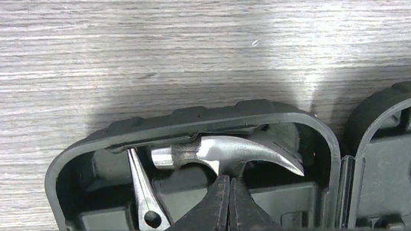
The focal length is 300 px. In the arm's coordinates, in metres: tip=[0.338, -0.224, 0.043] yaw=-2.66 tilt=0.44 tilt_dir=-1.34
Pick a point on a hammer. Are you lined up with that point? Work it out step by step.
Hammer: at (217, 151)
Spot straight below the gripper: (221, 157)
Gap right in the picture ≈ -0.004 m
Gap up in the picture ≈ 0.018 m
Picture right, in the arm's axes = (cos(yaw), sin(yaw)) = (cos(-2.66), sin(-2.66)) = (-0.886, -0.463)
Picture up, in the arm's axes = (-sin(yaw), cos(yaw)) = (0.463, -0.886)
Move = gap right × picture right + gap up × picture up = -0.004 × (-0.886, -0.463) + 0.018 × (0.463, -0.886) = (0.012, -0.014) m
Target = tip + move = (0.338, -0.224) + (0.012, -0.014) = (0.350, -0.238) m
Distance to move = √(0.012² + (-0.014)²) = 0.018 m
Lined up (within 0.02 m)? 0.018 < 0.02, so yes
